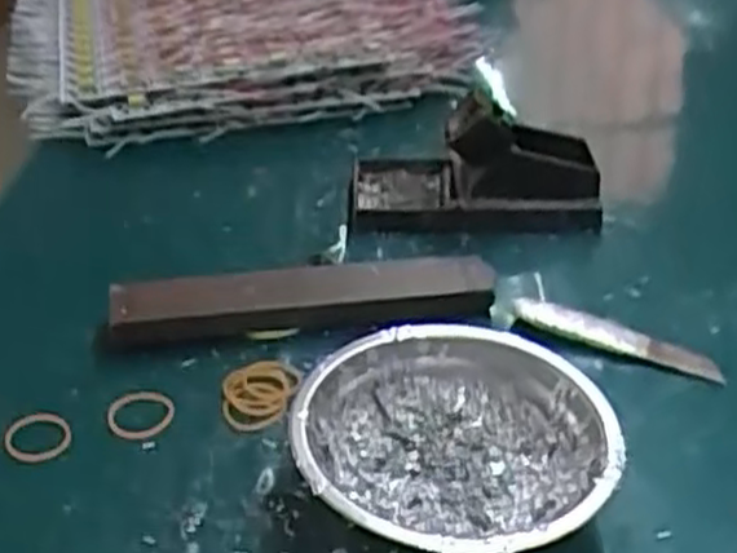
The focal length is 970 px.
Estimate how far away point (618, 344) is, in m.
0.473
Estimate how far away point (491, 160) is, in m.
0.543
